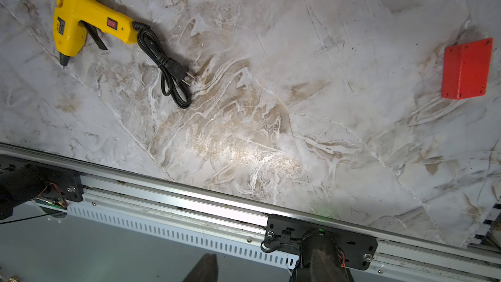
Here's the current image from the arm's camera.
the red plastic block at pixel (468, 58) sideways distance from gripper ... 229 millimetres to the right
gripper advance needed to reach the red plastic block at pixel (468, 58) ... 176 millimetres
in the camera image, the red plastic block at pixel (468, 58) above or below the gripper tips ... above
